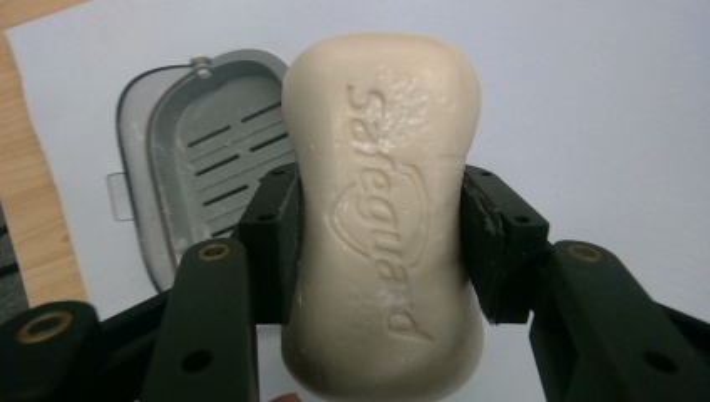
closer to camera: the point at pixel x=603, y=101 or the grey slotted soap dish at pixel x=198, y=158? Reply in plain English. Closer: the grey slotted soap dish
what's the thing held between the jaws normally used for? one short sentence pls It's used for washing hands and body.
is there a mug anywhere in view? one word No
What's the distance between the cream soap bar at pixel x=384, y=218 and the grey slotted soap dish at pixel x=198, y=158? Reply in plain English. 13.8 centimetres or so.
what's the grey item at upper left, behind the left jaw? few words a slotted soap dish
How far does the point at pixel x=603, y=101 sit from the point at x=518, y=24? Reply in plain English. It's about 7.4 centimetres.
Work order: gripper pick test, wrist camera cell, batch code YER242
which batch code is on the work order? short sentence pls The batch code is YER242.
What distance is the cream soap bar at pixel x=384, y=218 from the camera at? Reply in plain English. 7.4 centimetres.
